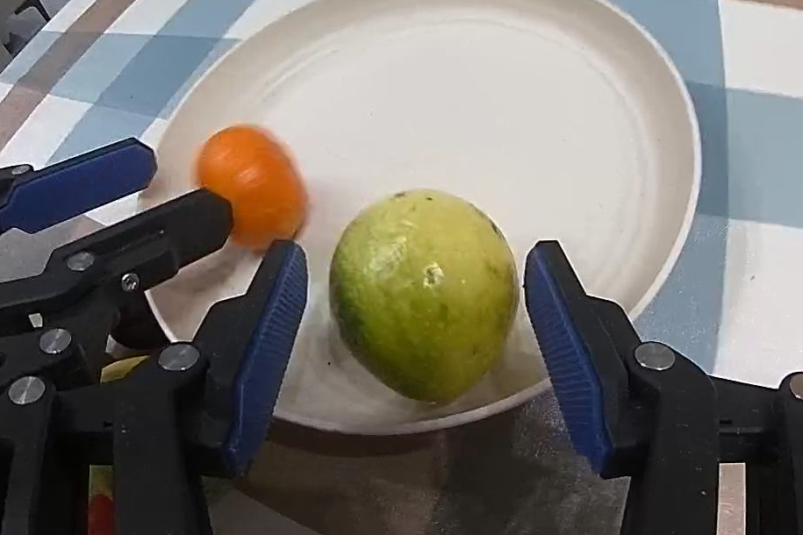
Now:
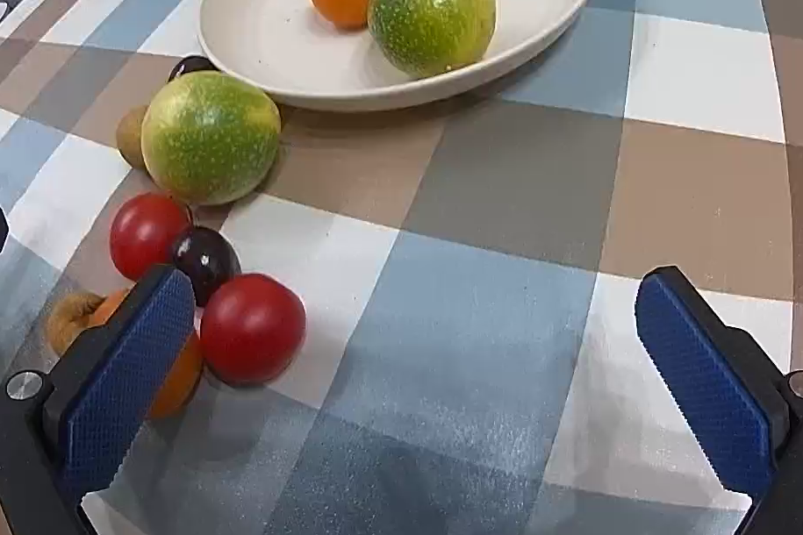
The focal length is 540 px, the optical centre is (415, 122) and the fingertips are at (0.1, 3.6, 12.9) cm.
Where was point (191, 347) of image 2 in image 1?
out of view
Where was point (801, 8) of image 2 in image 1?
out of view
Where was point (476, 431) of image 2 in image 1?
out of view
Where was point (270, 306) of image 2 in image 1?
out of view
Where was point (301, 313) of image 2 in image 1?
out of view
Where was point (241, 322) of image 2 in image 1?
out of view
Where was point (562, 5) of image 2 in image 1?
[632, 220]
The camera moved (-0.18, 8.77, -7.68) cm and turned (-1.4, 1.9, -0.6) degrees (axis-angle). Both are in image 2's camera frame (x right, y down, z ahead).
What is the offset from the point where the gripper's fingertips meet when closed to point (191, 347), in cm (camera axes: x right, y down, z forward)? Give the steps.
Same point in image 1: out of view, so can't triangulate
Depth ≈ 15.5 cm
Right of the camera ≈ -7.3 cm
Down from the camera ≈ 7.4 cm
Offset = (right, down, depth) − fingertips = (-7.3, 7.4, 15.5) − (0.1, 3.6, 12.9) = (-7.4, 3.8, 2.6) cm
Between the fingers? no
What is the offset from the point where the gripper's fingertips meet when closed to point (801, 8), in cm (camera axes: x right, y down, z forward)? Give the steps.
Same point in image 1: out of view, so can't triangulate
Depth ≈ 23.5 cm
Right of the camera ≈ 21.1 cm
Down from the camera ≈ -6.3 cm
Offset = (right, down, depth) − fingertips = (21.1, -6.3, 23.5) − (0.1, 3.6, 12.9) = (21.0, -9.9, 10.6) cm
Between the fingers? no
